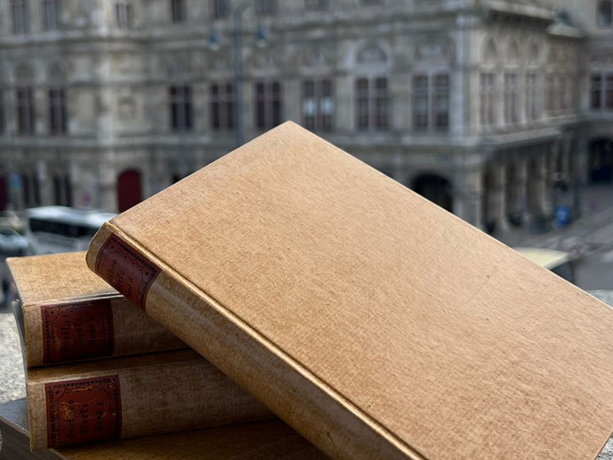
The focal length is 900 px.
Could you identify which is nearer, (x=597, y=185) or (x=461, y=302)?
(x=461, y=302)

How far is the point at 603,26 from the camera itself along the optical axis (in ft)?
175

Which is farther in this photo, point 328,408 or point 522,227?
point 522,227

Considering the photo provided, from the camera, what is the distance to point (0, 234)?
121 feet

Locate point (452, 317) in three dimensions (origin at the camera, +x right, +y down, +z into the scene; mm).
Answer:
(452, 273, 2883)

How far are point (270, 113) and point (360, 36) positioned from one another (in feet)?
17.7

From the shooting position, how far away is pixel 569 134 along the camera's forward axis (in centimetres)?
5091

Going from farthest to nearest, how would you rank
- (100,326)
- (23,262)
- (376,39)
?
1. (376,39)
2. (23,262)
3. (100,326)

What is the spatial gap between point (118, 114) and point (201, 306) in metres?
40.0

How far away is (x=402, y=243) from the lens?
10.3 feet

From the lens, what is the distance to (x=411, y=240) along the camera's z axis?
3193mm

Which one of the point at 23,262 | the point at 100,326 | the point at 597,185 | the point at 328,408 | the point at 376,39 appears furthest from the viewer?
the point at 597,185

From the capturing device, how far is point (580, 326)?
3.18 metres

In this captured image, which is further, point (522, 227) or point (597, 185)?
point (597, 185)

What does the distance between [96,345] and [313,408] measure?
2.89ft

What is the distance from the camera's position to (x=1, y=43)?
140 feet

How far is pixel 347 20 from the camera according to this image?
36332mm

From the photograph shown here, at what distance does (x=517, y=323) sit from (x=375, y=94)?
3434cm

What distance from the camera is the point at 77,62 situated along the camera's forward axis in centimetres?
4054

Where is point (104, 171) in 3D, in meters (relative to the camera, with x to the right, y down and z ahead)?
(-9.22, -2.66, 40.71)

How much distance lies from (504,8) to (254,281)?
115 ft

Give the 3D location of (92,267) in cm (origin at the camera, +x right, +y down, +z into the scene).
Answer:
(-64, 11, 265)

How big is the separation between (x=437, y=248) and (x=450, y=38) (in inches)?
1289
